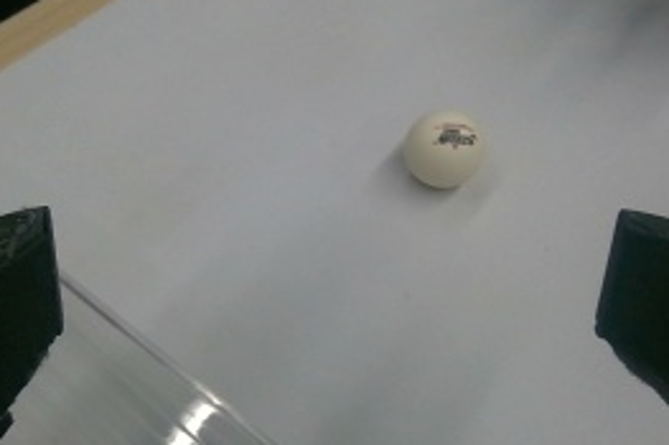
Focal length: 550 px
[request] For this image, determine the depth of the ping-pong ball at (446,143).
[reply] Maybe 26.8 centimeters.
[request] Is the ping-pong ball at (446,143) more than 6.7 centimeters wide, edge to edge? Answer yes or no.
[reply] no
